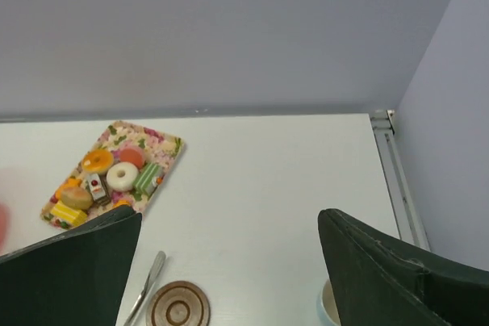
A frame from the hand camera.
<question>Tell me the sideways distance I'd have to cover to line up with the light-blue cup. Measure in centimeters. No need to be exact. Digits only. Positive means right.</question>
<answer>+13</answer>
